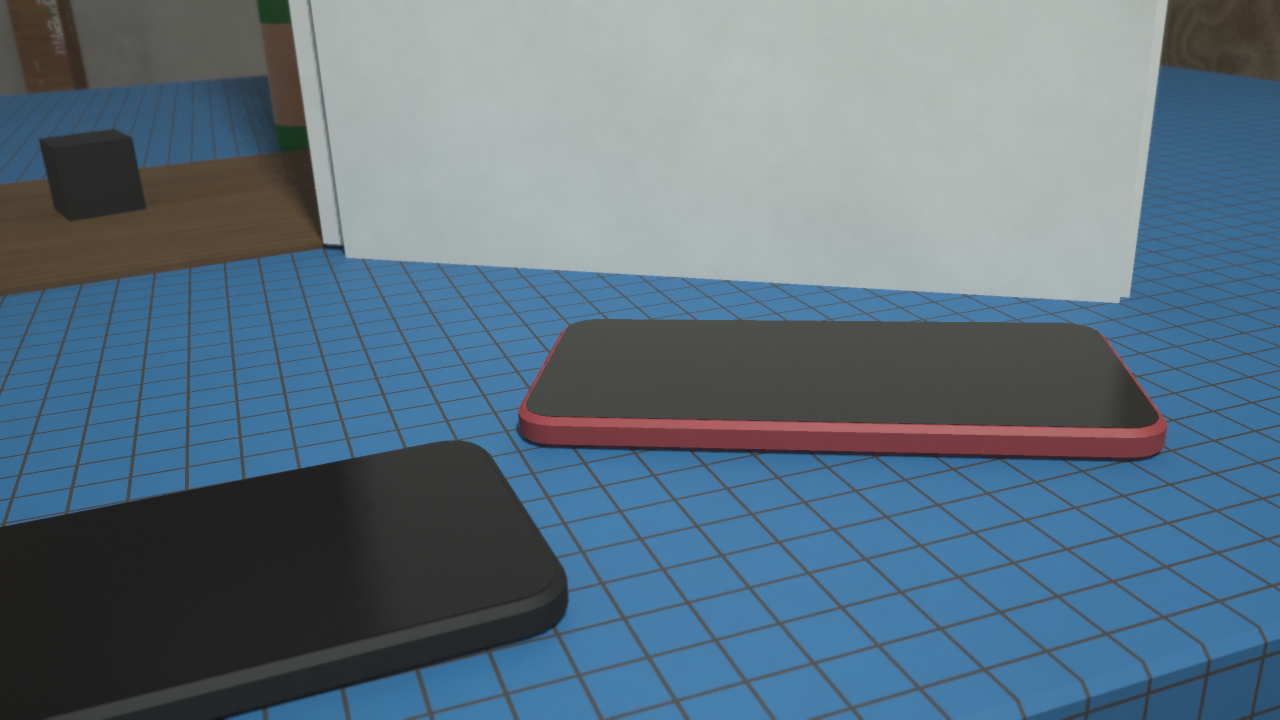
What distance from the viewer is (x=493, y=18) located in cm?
39.2

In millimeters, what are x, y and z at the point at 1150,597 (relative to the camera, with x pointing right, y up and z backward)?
(95, -44, -209)

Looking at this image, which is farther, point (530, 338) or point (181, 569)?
point (530, 338)

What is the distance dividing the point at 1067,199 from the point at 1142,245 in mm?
85

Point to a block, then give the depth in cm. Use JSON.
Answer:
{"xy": [92, 174], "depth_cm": 50.9}

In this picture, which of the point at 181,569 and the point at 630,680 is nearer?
the point at 630,680

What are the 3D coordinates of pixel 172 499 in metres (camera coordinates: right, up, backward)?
(-0.101, -0.030, -0.242)

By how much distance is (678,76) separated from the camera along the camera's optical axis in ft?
1.25

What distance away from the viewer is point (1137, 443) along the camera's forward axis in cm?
25.7

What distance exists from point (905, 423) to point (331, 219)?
0.27 meters

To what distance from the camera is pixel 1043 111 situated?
349 millimetres

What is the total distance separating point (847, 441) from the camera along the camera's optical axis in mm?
266

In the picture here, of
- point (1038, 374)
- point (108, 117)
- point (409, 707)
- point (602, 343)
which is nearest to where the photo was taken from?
point (409, 707)

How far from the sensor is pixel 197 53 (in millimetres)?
4312

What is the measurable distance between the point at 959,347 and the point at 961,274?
73 millimetres

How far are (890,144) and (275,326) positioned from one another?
211 mm

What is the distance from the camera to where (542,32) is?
0.39 meters

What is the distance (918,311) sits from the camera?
362mm
